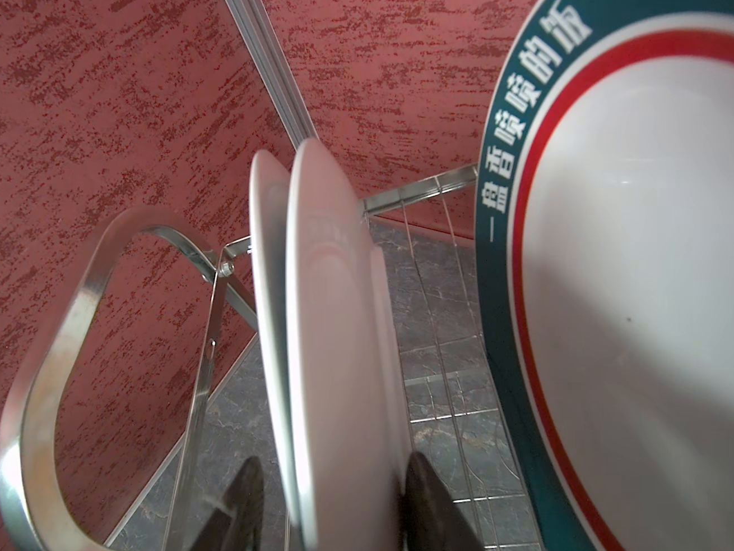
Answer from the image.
1. quick check: the plate near x=676, y=185 to the left of gripper?
[a] No
[b] Yes
[a]
2. So the gripper's too far from the plate near x=676, y=185 — which way should it move in the image, up or down?
[a] up
[b] down
[a]
